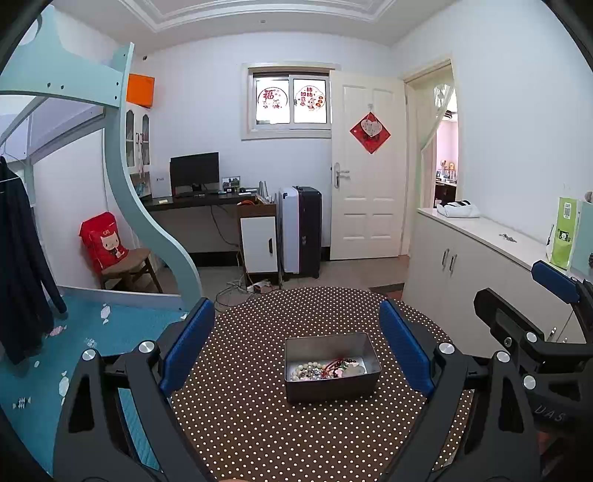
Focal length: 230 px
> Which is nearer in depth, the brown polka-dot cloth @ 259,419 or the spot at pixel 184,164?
the brown polka-dot cloth @ 259,419
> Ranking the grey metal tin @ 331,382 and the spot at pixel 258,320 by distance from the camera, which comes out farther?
the spot at pixel 258,320
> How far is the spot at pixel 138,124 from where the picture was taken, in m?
approx. 1.580 meters
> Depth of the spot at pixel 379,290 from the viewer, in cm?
approx. 184.1 centimeters
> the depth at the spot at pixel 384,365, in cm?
approx. 35.2 centimeters
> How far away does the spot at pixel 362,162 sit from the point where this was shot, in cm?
approx. 208.5 centimeters
